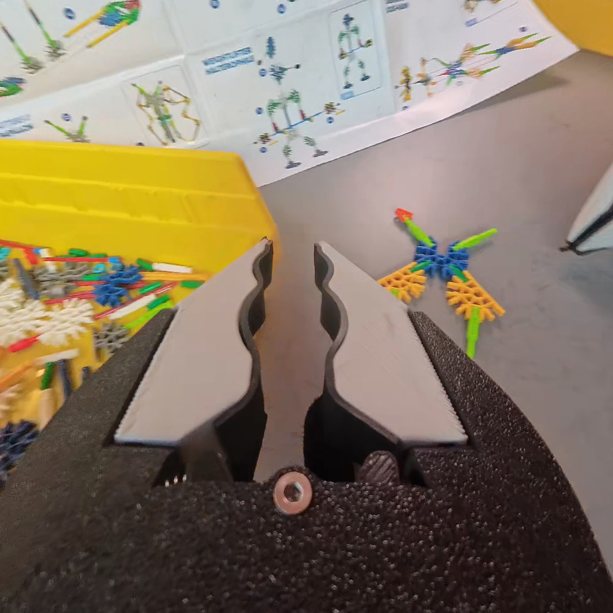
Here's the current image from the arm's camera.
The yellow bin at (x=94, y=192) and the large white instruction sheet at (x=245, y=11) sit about twenty centimetres from each other.
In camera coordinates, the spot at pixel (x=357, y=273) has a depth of eleven centimetres.
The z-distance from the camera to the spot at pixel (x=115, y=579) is five centimetres.
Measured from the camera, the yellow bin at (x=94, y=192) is twenty-two centimetres away.
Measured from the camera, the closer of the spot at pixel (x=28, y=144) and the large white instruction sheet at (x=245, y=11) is the spot at pixel (x=28, y=144).
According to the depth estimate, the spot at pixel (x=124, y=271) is twenty-six centimetres from the camera.
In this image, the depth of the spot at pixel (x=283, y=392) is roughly twenty-one centimetres.
